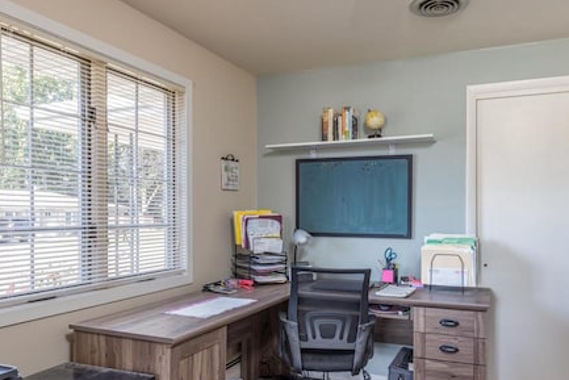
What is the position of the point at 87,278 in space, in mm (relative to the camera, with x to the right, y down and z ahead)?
(-1001, 456, 2252)

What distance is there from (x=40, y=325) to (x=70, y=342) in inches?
6.9

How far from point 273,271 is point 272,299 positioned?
20.9 inches

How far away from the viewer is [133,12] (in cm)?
253

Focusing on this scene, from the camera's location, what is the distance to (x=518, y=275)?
2.77 meters

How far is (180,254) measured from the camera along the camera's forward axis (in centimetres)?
284

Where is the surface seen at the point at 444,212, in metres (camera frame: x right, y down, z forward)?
(1.18, 0.16, 3.00)

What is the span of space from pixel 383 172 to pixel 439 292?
3.28 feet

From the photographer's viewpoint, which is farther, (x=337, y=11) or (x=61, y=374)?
(x=337, y=11)

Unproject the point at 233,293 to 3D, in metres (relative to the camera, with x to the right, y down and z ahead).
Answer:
(-0.33, 0.68, 2.77)

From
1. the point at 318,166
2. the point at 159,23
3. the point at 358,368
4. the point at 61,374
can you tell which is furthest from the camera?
the point at 318,166

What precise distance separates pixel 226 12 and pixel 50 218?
4.79 ft

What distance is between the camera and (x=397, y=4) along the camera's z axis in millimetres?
2348

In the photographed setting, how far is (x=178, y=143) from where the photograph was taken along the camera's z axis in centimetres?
287

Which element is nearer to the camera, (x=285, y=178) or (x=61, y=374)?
(x=61, y=374)

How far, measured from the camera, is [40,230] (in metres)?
2.04

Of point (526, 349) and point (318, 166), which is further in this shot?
point (318, 166)

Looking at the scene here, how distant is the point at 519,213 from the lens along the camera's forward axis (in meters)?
2.80

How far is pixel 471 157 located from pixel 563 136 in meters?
0.59

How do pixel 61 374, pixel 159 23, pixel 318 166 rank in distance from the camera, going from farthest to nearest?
pixel 318 166
pixel 159 23
pixel 61 374

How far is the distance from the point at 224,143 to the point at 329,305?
1.53 m

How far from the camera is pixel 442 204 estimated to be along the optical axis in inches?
119

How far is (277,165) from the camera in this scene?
363 cm
